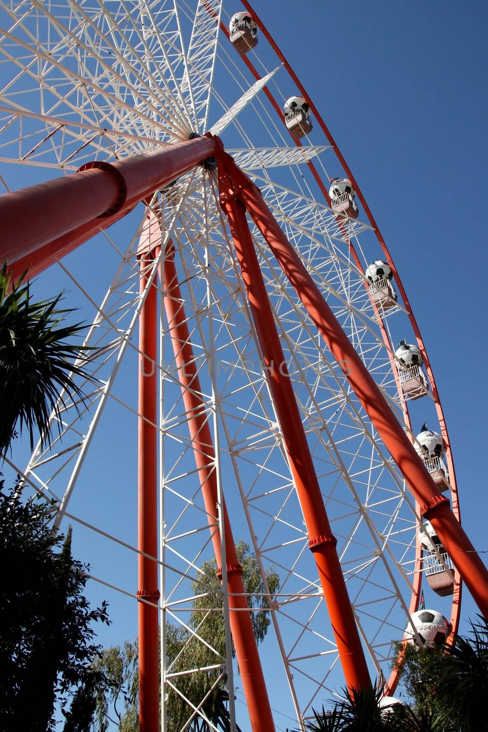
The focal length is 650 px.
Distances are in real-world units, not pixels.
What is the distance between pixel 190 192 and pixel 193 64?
153 inches

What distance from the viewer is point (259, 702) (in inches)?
500

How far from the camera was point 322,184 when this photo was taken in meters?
24.9

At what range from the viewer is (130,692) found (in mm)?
16766

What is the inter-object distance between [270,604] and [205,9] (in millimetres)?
16323

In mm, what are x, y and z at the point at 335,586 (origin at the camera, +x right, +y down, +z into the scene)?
(1553, 3727, 11008)

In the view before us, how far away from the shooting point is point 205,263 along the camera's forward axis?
625 inches

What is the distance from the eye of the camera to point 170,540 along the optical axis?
1293cm

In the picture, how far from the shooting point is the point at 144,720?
11516 millimetres

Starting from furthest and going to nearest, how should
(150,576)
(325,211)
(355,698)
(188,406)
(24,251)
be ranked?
(325,211)
(188,406)
(150,576)
(355,698)
(24,251)

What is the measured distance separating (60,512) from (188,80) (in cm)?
1157

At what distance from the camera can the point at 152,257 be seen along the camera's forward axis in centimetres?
1622

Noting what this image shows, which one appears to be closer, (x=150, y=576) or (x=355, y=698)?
(x=355, y=698)

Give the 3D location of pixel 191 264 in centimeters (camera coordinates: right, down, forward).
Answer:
(-128, -249, 1605)

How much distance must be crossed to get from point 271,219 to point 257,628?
11832 mm

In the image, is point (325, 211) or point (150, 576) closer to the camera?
point (150, 576)

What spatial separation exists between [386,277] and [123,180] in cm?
1520

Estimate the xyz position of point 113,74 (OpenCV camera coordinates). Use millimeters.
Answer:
(-2292, -5119, 11461)

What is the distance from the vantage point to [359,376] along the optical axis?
13719mm

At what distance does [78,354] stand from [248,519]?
27.7ft

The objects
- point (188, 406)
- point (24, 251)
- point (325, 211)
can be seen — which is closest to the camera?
point (24, 251)

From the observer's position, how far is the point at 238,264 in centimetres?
1631

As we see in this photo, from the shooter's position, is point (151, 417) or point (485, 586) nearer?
point (485, 586)
